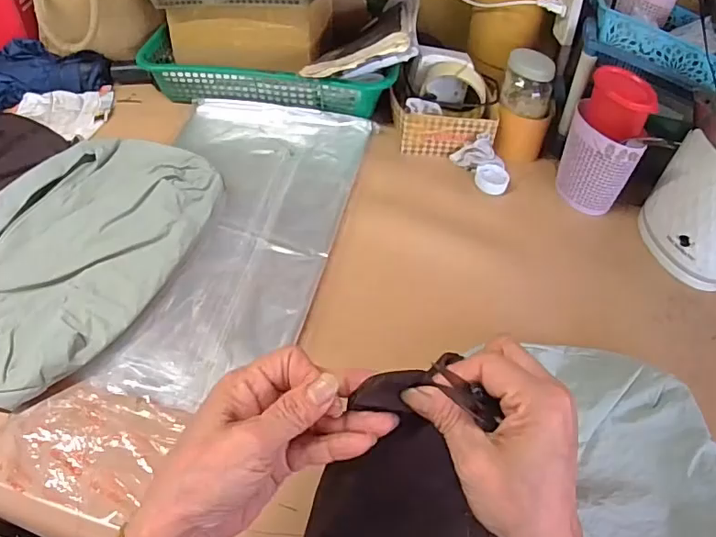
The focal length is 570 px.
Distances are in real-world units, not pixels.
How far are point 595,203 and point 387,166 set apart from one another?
262mm

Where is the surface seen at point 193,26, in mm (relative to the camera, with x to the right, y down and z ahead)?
(-201, -334, 690)

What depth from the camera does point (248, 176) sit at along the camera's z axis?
2.120 feet

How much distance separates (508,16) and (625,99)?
0.193m

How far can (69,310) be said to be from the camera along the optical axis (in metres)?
0.495

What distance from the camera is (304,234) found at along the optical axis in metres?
0.596

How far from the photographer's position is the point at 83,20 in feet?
2.192

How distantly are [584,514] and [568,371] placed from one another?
0.460 feet

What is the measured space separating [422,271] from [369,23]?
1.415ft

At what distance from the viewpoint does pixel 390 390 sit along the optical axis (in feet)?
0.958

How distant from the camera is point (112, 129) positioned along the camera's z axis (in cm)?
70.2

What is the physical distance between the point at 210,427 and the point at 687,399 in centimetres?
44.1

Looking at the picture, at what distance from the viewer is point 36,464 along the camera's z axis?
408 mm

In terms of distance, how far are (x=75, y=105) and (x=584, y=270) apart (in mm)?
717

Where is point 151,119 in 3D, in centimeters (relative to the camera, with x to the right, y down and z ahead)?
(-26.8, -21.2, 71.6)

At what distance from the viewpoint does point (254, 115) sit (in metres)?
0.733

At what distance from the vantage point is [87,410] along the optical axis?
0.445m

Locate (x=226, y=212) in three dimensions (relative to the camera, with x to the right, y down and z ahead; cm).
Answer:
(-14.2, -6.4, 60.9)
